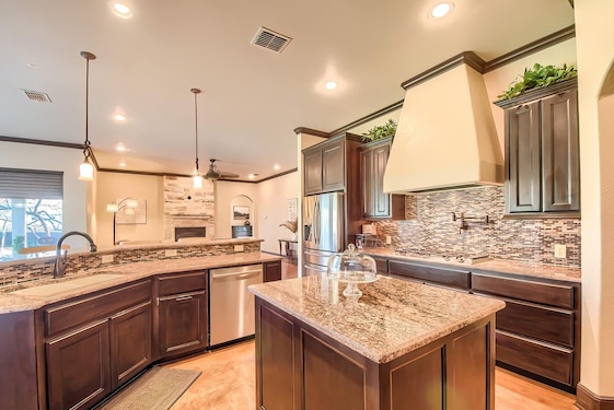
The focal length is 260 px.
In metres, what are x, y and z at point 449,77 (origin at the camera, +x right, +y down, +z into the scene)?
(1.44, -1.30, 2.78)

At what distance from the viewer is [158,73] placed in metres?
2.68

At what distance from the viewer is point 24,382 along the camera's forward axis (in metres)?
1.36

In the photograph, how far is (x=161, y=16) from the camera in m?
1.94

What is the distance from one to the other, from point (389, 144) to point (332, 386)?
3052mm

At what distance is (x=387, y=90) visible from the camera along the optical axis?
3276mm

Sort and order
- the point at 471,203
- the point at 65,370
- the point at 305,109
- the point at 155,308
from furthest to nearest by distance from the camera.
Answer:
1. the point at 305,109
2. the point at 471,203
3. the point at 155,308
4. the point at 65,370

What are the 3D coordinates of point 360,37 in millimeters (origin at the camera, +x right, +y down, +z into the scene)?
(446, -1419, 2290)

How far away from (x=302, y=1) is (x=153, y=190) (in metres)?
7.71

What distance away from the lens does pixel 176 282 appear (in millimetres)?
2432

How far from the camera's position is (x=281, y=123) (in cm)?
420

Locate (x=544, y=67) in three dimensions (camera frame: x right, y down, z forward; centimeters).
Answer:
(207, -120, 243)

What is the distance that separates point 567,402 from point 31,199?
25.0 feet

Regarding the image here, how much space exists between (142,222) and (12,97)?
16.5 ft

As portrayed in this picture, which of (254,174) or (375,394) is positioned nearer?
(375,394)

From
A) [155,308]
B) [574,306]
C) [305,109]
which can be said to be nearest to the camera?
[574,306]

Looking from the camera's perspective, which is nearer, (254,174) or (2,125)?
(2,125)

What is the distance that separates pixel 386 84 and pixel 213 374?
3.56 meters

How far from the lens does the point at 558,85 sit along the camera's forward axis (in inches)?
87.2

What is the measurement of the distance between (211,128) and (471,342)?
437 cm

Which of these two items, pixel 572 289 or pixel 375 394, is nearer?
pixel 375 394

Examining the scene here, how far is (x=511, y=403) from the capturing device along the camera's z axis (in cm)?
194

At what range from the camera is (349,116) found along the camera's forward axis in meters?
4.06
